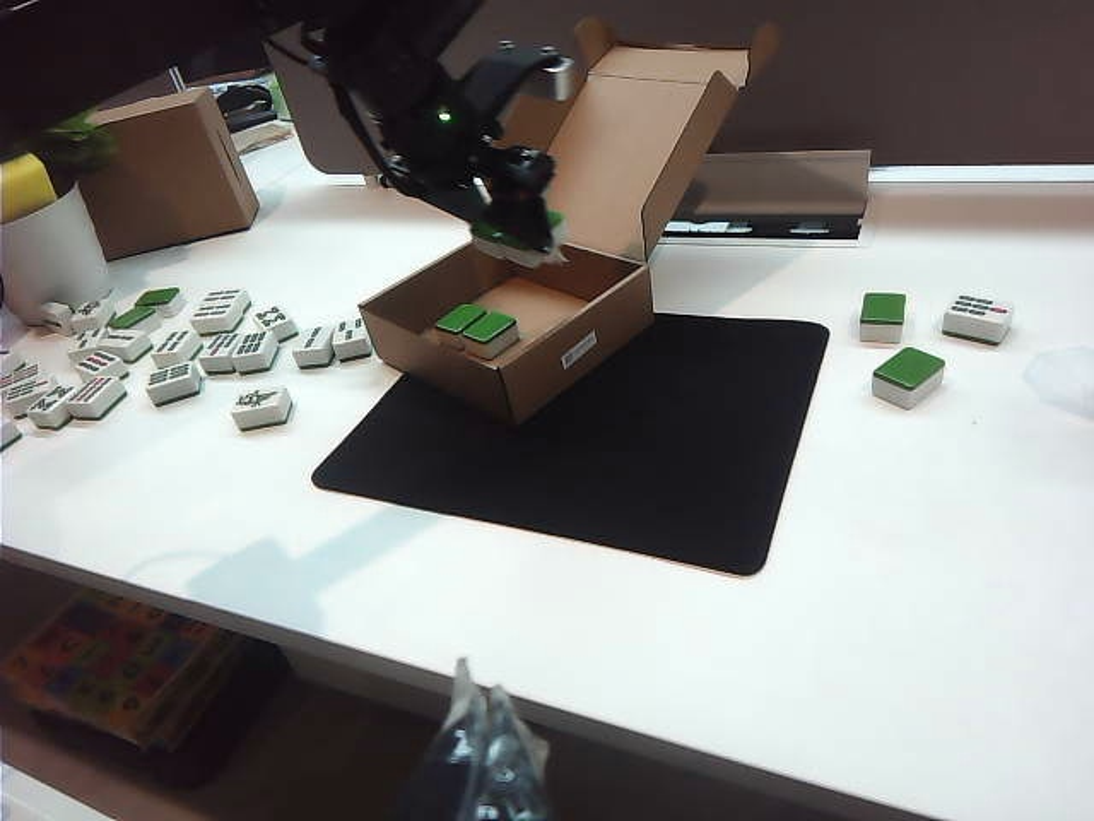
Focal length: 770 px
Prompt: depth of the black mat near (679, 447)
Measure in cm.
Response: Maybe 59 centimetres.

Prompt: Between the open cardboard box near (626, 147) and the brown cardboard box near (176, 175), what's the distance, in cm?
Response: About 65 centimetres apart.

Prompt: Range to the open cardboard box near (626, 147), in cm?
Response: 77 centimetres or so.

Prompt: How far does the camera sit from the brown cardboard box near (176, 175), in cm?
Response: Maybe 105 centimetres.

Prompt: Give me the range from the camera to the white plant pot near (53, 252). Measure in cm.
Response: 93 centimetres or so.

